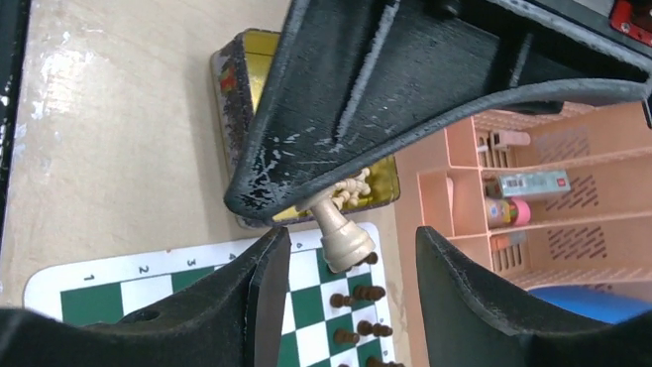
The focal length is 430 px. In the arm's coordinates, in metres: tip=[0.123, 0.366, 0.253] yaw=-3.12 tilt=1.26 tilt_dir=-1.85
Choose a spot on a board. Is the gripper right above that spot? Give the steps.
Board: pixel (84, 292)
Going straight down, the gripper lands at: (134, 267)
Offset right in the image: about -0.030 m
Offset up in the image: about -0.018 m
Image right, in the arm's axes = (cos(yaw), sin(yaw)) = (cos(-3.12), sin(-3.12)) = (-1.000, -0.022)
Image up, in the arm's axes = (-sin(yaw), cos(yaw)) = (0.022, -1.000)
Move = offset right * image right + offset up * image up = -0.030 * (-1.000, -0.022) + (-0.018) * (0.022, -1.000) = (0.030, 0.019) m
Target = tip + move = (0.123, 0.366) + (0.030, 0.019) = (0.153, 0.385) m
Length of the move = sqrt(0.030^2 + 0.019^2) = 0.036 m
Lined up (within 0.02 m)? 0.036 >= 0.02, so no
